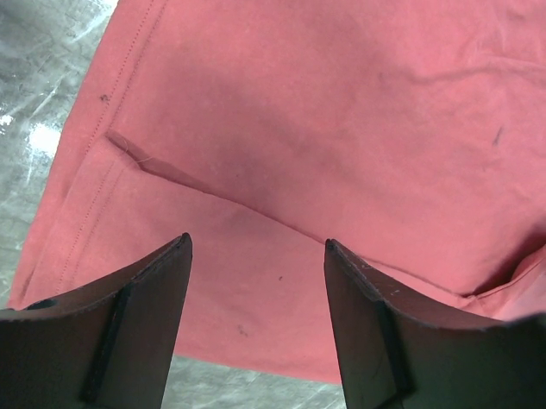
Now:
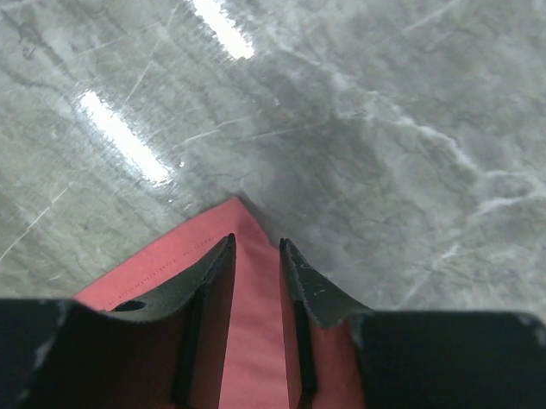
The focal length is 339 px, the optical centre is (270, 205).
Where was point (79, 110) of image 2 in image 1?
out of view
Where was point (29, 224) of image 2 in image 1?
out of view
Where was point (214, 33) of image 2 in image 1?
out of view
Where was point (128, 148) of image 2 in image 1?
out of view
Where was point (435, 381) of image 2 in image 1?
on the gripper
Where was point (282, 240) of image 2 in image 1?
on the gripper
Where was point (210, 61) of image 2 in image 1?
out of view
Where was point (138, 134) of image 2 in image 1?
out of view
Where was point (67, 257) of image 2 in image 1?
out of view
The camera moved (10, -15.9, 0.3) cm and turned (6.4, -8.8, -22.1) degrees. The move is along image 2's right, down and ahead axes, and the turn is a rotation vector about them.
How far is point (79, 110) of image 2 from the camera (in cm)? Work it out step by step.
In image 1: out of view, so can't triangulate
Depth by eye ≈ 14.8 cm
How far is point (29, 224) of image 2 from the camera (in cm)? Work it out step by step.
In image 1: out of view, so can't triangulate
Depth by eye ≈ 16.5 cm
